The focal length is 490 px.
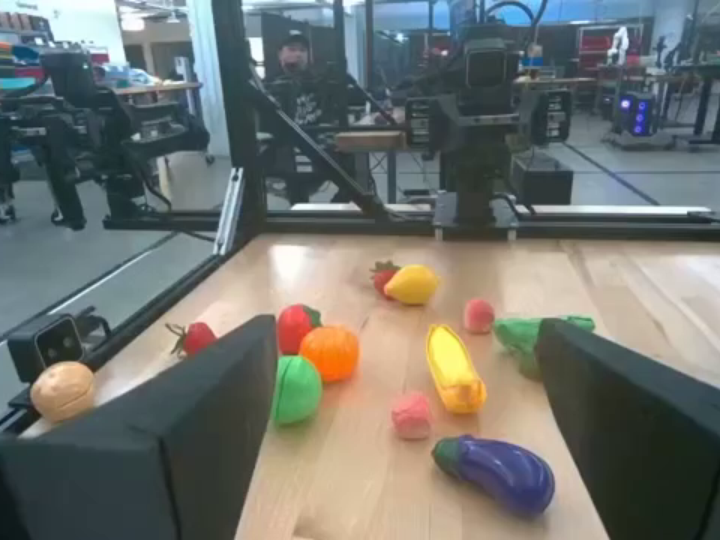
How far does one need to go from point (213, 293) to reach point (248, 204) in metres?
0.239

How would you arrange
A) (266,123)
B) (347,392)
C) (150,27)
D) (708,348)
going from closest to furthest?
1. (347,392)
2. (708,348)
3. (266,123)
4. (150,27)

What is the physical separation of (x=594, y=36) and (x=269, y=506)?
5527mm

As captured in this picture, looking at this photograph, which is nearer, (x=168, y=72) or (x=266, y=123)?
(x=266, y=123)

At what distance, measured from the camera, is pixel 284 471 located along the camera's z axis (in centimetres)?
32.2

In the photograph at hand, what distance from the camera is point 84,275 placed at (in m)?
2.885

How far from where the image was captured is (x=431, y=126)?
0.568m

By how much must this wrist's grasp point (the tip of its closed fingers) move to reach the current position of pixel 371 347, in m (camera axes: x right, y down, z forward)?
(0.000, 0.056, 0.359)

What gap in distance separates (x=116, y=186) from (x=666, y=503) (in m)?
0.937

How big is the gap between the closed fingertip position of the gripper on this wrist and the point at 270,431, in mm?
281

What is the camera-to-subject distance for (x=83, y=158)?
757mm

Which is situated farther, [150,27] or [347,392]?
[150,27]

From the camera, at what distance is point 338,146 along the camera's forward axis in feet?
6.671

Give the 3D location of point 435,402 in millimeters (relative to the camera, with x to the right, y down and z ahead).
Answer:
(60, 105, 385)

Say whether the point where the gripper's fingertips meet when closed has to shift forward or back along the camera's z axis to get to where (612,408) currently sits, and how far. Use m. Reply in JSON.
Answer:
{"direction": "back", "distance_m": 0.029}

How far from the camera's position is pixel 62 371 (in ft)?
1.239

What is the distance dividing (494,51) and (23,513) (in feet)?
1.978

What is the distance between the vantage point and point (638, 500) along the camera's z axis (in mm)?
75

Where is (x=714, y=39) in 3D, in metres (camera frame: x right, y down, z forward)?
(3.379, -2.192, 4.574)

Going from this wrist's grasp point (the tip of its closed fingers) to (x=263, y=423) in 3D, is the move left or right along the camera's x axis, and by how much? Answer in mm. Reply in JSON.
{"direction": "left", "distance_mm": 30}

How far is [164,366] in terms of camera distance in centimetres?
45.0

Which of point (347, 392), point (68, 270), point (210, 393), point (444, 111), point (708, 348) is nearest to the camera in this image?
point (210, 393)

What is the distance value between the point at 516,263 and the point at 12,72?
4.022m

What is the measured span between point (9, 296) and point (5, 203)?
2.193 meters

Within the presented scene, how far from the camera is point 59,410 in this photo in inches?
14.46

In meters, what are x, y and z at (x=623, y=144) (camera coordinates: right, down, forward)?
(2.720, -1.294, 4.990)

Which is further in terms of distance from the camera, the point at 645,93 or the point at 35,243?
the point at 645,93
